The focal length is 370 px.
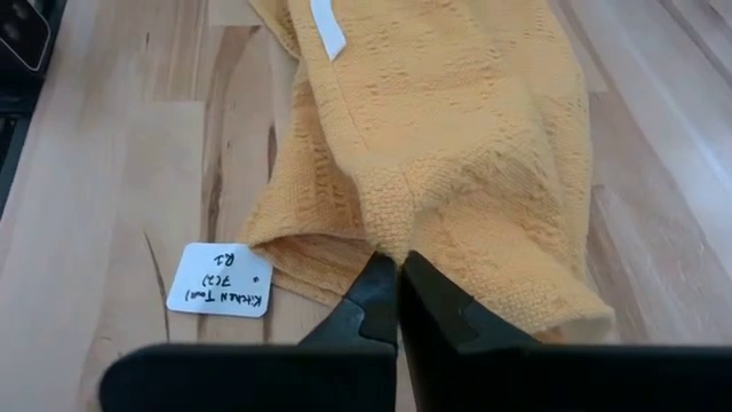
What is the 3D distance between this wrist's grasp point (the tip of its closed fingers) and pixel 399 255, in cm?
1.2

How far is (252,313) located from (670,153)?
1.014 feet

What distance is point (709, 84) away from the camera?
315 millimetres

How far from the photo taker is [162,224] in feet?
0.66

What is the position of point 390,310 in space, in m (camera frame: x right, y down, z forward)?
(0.005, 0.020, 0.069)

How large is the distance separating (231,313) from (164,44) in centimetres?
19.8

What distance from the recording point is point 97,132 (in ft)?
0.72

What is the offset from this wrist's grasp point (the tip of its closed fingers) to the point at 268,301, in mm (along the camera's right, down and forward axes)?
(-59, 30, 78)

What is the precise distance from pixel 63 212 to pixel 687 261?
1.201 feet

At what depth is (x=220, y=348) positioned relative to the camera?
0.113 ft

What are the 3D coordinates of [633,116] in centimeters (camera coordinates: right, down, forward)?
(20.8, -6.9, 28.5)

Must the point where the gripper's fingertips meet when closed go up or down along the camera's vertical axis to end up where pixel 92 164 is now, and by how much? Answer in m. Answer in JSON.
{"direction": "up", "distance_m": 0.042}

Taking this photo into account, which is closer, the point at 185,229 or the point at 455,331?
the point at 455,331

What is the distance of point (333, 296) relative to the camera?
19.1cm

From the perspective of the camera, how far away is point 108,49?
250 mm

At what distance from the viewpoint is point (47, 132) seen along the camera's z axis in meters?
0.22

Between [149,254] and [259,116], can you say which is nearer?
[149,254]

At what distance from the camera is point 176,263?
19.1 centimetres

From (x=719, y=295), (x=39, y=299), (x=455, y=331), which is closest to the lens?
(x=455, y=331)

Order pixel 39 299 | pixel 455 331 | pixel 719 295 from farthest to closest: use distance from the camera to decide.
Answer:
pixel 719 295 → pixel 39 299 → pixel 455 331

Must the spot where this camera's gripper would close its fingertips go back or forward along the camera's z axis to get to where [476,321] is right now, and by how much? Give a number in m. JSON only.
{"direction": "back", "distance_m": 0.043}

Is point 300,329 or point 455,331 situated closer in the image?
point 455,331

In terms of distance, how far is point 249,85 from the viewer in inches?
9.90

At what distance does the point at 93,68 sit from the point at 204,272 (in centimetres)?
16.6

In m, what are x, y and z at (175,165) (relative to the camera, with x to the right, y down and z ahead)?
(-0.111, -0.023, 0.217)

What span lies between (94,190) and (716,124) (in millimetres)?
441

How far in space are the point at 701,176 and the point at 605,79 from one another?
10.1cm
